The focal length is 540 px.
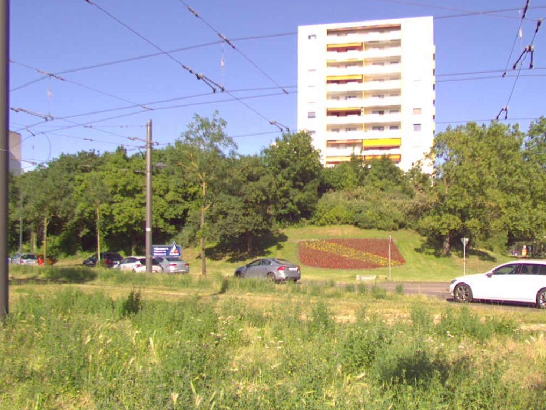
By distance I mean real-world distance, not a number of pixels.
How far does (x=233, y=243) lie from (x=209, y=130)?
2755 centimetres

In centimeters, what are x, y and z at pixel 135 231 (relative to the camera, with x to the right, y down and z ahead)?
(-1396, 275, 5698)

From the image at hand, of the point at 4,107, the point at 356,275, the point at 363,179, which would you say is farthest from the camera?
the point at 363,179

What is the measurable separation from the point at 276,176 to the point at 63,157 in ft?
89.6

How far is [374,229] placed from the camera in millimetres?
52827

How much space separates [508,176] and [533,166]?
3.59 m

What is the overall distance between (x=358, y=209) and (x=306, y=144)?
817 centimetres

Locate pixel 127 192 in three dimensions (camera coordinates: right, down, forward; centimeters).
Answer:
(-1396, -112, 5406)

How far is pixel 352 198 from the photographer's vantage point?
56.3 m

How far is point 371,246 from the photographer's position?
48.2 metres

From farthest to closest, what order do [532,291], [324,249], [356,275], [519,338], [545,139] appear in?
[545,139], [324,249], [356,275], [532,291], [519,338]

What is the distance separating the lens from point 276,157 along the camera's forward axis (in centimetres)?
5470

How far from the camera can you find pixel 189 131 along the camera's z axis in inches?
1074

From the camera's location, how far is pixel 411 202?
175 feet

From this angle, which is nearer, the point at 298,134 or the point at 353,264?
the point at 353,264

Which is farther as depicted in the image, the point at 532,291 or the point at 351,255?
the point at 351,255

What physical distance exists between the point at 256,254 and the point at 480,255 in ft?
72.0

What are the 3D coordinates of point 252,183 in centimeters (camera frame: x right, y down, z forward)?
(-166, -170, 4606)

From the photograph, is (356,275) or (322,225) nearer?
(356,275)

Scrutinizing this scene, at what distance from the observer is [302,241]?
167ft

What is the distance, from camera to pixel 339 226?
5396cm

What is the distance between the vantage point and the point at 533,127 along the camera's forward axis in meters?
72.5

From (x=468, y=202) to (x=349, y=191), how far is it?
16.5 meters
